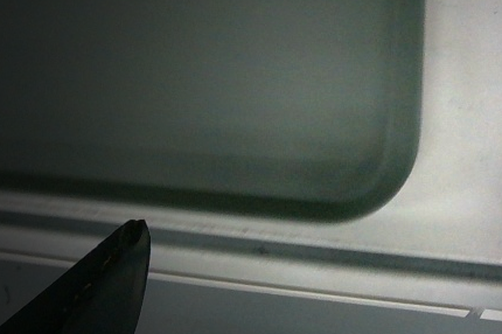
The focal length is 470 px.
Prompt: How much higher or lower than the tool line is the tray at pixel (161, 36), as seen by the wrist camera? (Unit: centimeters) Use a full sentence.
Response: On the wrist cam picture, the tray at pixel (161, 36) is away from where the fingers aim, vertically, by 0.4 centimeters up.

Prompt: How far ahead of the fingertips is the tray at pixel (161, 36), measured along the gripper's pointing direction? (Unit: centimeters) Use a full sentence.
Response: The axial distance from the jaws to the tray at pixel (161, 36) is 11.7 centimeters.

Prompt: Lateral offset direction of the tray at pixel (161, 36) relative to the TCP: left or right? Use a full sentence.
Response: To bring the tool in line with the tray at pixel (161, 36), nudge it left.

